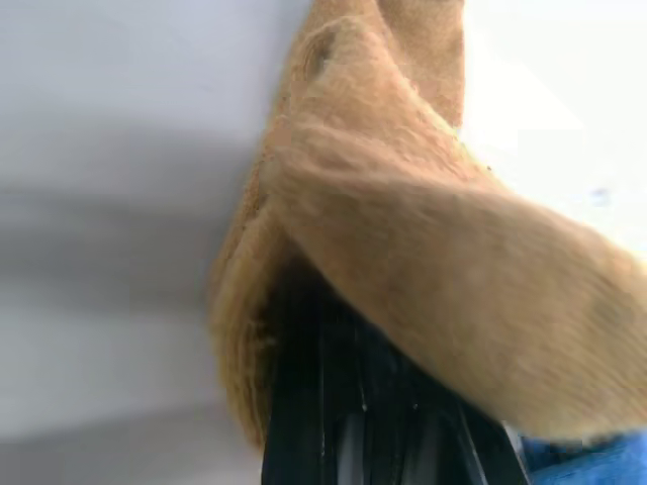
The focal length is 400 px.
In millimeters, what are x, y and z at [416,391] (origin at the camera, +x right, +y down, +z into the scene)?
(15, 22, 59)

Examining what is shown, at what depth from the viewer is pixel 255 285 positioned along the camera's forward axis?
63mm

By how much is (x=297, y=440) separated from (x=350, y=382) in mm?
11

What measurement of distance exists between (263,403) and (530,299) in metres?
0.044

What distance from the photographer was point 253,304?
64 millimetres

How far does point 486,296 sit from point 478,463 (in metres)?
0.022

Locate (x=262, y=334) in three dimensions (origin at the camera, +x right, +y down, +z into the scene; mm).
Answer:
(-9, 15, 66)

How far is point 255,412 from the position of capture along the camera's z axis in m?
0.066

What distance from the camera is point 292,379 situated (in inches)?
2.35

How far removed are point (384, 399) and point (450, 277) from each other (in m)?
0.020

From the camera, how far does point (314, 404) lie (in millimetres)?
57

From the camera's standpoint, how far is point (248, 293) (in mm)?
64

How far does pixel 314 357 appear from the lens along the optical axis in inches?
2.38

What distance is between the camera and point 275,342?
6.6cm

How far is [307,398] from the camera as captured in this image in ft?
0.189

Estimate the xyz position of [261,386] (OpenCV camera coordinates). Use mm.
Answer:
(-9, 24, 65)
